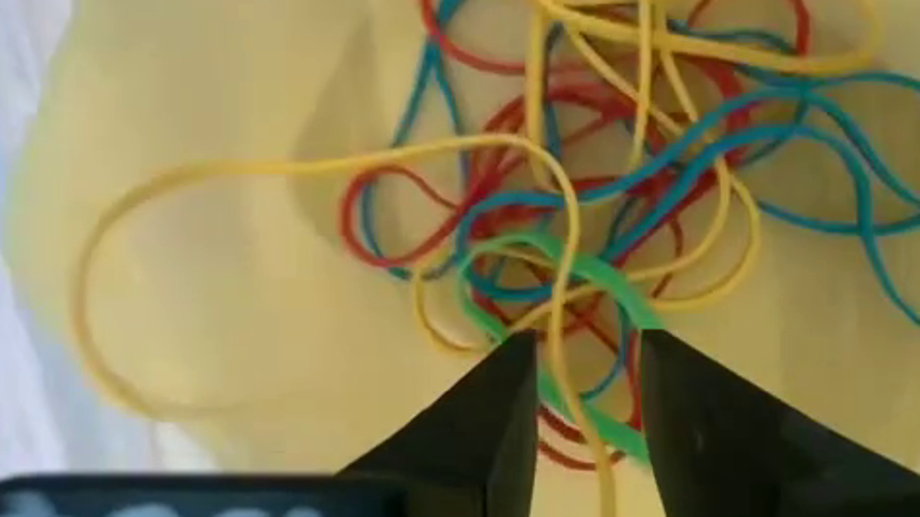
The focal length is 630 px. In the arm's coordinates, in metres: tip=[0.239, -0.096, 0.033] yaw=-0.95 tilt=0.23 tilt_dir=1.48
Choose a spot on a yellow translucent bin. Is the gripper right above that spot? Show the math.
Yellow translucent bin: at (243, 43)
Where the gripper would land: (608, 306)
Gap right in the image ≈ -0.093 m
Gap up in the image ≈ 0.061 m
Image right, in the arm's axes = (cos(yaw), sin(yaw)) = (cos(-0.95), sin(-0.95)) = (0.582, -0.813)
Image up, in the arm's axes = (-sin(yaw), cos(yaw)) = (0.813, 0.582)
Move = gap right × image right + gap up × image up = -0.093 × (0.582, -0.813) + 0.061 × (0.813, 0.582) = (-0.005, 0.111) m
Target = tip + move = (0.239, -0.096) + (-0.005, 0.111) = (0.234, 0.015) m
Length of the move = √((-0.005)² + 0.111²) = 0.111 m
Lined up (within 0.02 m)? 0.111 ≥ 0.02, so no
